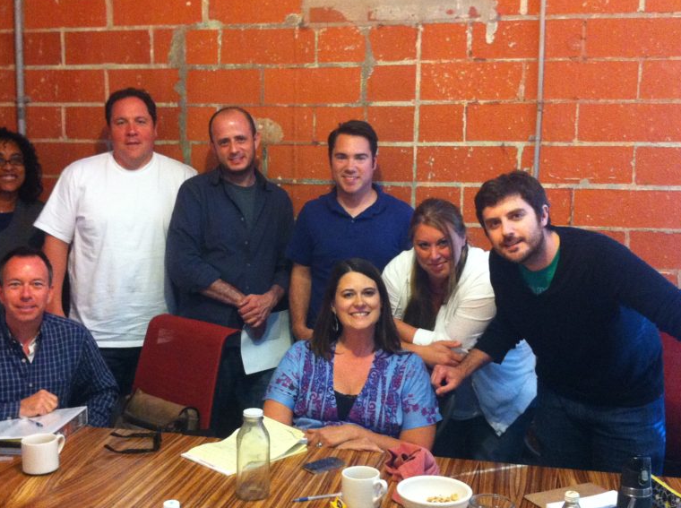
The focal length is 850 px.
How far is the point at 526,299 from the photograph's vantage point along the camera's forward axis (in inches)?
98.0

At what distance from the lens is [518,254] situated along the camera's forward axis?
236cm

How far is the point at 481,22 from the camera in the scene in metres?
3.39

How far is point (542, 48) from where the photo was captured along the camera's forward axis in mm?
3325

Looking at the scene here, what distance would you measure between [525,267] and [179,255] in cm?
140

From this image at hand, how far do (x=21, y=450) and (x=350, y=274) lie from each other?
3.48ft

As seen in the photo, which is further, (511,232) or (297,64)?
(297,64)

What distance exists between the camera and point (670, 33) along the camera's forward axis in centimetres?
324

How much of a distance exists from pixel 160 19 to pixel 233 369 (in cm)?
158

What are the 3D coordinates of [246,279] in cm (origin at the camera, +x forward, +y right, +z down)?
(334, -37, 10)

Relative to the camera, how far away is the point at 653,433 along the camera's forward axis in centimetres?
256

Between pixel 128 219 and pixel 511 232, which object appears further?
pixel 128 219

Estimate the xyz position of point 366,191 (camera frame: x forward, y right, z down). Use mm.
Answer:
(3269, 97, -241)

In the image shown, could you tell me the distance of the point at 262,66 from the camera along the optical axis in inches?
142

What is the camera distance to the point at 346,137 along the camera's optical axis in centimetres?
320

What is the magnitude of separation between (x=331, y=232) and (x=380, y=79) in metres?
0.72

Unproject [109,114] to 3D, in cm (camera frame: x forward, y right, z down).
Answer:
(344, -94, -57)

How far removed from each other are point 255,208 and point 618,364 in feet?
5.05

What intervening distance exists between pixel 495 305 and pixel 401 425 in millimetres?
530

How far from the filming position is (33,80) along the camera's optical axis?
3.83 meters

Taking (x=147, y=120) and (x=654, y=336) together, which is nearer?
(x=654, y=336)
